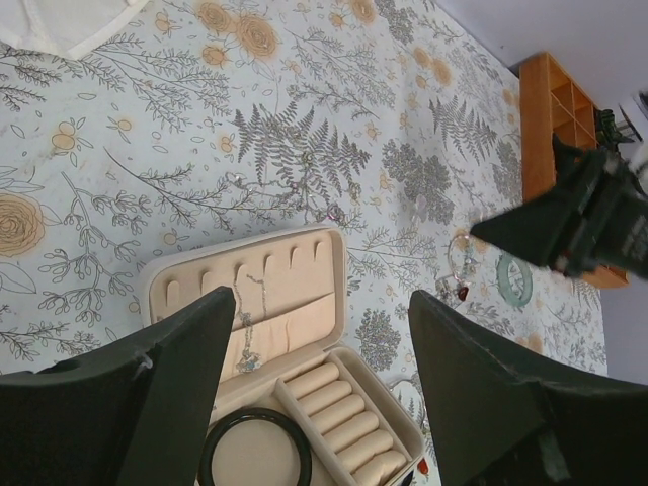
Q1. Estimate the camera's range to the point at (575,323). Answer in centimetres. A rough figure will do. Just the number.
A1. 64

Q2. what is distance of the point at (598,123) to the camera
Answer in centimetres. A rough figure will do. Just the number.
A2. 74

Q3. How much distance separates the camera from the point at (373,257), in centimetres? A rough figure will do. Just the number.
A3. 41

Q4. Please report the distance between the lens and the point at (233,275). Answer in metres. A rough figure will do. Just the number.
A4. 0.27

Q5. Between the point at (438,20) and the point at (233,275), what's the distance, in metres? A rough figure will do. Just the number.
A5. 0.51

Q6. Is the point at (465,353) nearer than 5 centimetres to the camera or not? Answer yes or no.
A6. No.

